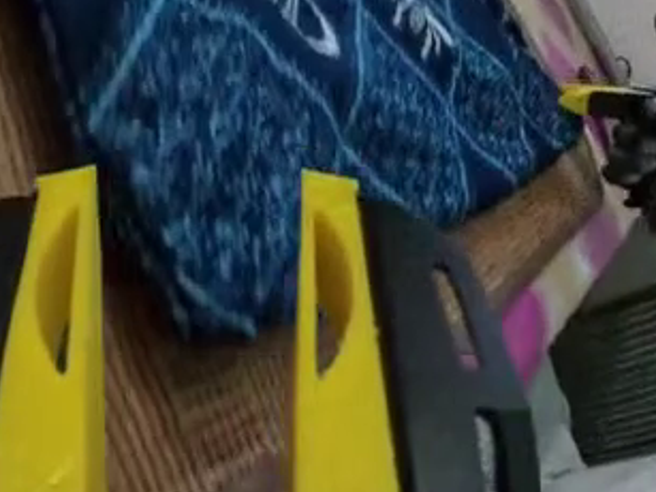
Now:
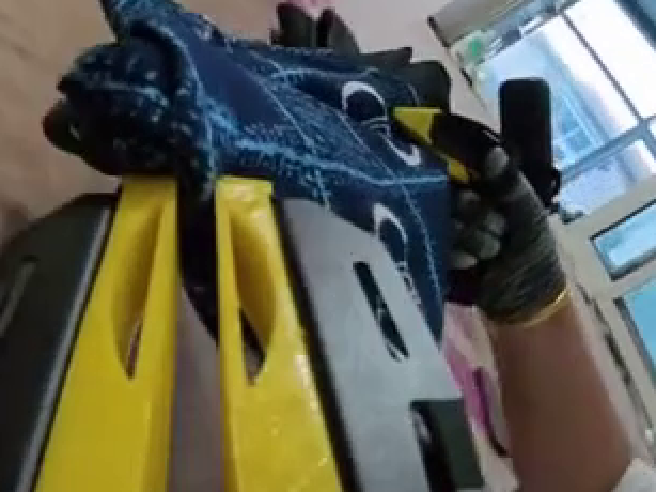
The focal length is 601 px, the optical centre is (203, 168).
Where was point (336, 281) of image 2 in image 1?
moved
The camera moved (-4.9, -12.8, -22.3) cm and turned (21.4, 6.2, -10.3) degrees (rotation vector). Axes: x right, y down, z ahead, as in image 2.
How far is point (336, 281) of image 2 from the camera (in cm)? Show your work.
Match in image 1: it moved, so can't triangulate
Depth by eye ≈ 9.3 cm
